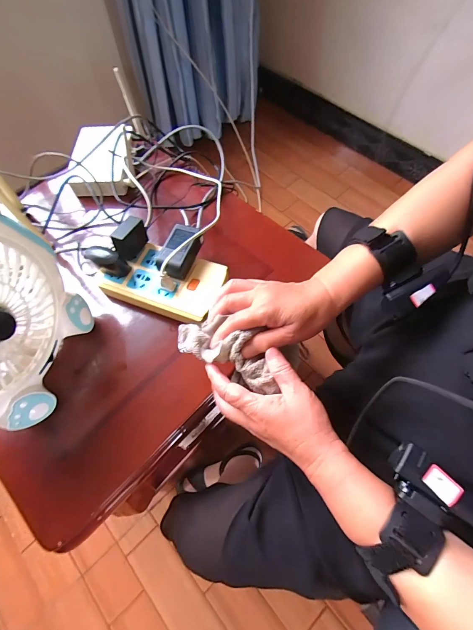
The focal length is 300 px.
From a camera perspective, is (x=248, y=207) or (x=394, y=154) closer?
(x=248, y=207)

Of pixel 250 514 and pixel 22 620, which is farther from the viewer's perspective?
pixel 22 620

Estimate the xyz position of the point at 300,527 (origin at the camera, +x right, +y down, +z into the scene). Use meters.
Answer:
(0.073, 0.244, 0.336)

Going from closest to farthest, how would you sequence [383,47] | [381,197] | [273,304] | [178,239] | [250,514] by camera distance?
[273,304] → [250,514] → [178,239] → [383,47] → [381,197]

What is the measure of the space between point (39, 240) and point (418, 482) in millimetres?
482

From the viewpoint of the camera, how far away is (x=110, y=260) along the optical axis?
0.434 meters

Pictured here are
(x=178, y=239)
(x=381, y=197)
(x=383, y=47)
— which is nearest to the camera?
(x=178, y=239)

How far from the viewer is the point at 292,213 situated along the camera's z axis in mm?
1224

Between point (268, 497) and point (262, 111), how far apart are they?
1586 mm

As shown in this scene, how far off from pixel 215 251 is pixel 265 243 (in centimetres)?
9.1

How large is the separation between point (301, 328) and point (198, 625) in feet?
2.651

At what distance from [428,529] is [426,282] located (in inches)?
8.72

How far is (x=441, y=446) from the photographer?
0.971 feet

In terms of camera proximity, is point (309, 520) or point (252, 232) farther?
point (252, 232)

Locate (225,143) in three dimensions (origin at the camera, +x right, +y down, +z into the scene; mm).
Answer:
(-50, -751, 1310)

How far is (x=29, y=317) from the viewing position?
357 millimetres

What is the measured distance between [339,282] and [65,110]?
1267 millimetres

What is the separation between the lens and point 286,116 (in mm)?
1421

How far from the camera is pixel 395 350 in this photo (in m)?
0.390

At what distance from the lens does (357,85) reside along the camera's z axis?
1.153m

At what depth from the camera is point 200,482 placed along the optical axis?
2.379ft

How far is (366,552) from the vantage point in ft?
0.767

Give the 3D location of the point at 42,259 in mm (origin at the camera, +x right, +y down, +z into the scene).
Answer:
(-243, -70, 370)
